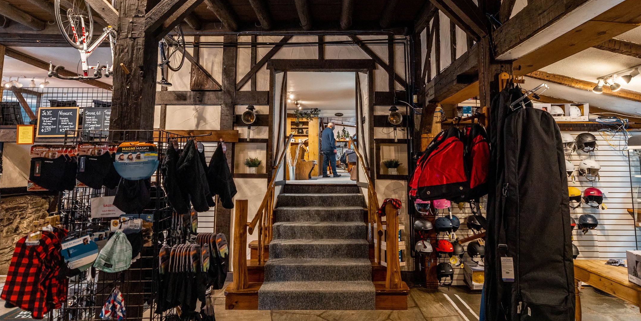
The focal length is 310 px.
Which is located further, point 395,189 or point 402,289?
point 395,189

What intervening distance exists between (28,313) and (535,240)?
5.99 metres

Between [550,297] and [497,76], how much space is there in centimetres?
166

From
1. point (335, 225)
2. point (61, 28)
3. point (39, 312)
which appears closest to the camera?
point (39, 312)

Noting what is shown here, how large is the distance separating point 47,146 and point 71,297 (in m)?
1.10

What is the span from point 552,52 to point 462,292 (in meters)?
4.02

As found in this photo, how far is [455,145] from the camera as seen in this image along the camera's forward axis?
2268 millimetres

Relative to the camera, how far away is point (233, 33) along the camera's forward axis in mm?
5567

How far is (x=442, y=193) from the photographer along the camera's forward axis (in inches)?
89.3

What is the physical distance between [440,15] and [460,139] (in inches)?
110

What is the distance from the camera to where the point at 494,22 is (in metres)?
2.73

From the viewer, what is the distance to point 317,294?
3.90 m

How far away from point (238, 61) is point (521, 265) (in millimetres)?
5234

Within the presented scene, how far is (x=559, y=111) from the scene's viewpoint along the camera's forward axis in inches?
216

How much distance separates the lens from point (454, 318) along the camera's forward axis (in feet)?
13.4

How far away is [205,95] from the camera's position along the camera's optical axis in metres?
5.57

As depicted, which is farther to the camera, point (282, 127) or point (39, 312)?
point (282, 127)

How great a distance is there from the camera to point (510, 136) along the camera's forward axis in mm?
1967

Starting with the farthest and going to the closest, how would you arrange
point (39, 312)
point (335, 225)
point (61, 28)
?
point (335, 225), point (61, 28), point (39, 312)

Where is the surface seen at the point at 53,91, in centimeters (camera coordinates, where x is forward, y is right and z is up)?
(916, -794, 206)

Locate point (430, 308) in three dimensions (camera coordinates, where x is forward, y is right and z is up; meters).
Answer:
(4.36, 1.49, -2.00)

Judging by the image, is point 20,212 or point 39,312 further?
point 20,212

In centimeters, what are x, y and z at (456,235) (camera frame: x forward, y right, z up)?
(549, 233, -127)
